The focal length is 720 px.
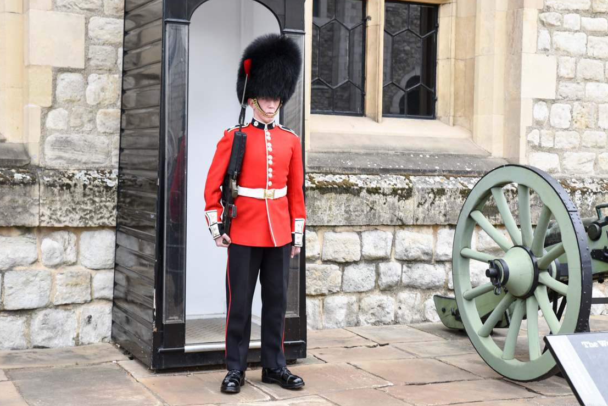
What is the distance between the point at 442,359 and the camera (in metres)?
3.89

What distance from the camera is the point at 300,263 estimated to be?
12.3 ft

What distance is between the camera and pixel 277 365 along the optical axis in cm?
337

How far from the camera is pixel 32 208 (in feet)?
12.7

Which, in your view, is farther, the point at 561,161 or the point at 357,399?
the point at 561,161

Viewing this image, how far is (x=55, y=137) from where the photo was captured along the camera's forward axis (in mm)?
4024

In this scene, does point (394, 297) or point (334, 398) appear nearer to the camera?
point (334, 398)

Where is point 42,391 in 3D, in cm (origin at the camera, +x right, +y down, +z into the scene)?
(-115, 83, 317)

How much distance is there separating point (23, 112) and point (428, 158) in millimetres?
2634

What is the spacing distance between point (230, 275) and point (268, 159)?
1.84ft

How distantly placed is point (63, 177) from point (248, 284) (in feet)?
4.49

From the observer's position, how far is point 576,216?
118 inches

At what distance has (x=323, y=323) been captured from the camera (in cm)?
467

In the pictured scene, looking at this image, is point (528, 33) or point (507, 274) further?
point (528, 33)

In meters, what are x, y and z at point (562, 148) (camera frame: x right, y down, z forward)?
(1.91, -0.40, 5.26)

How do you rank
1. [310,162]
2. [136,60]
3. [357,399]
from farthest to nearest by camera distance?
[310,162]
[136,60]
[357,399]

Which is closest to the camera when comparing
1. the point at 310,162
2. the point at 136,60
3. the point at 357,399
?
the point at 357,399

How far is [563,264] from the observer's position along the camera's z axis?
134 inches

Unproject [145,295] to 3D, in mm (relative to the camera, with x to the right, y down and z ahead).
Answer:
(-794, 464, 3597)

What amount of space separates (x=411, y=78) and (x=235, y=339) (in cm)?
279

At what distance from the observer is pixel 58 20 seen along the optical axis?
13.2 ft

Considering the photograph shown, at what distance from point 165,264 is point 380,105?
7.41 ft

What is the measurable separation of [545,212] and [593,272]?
382 mm
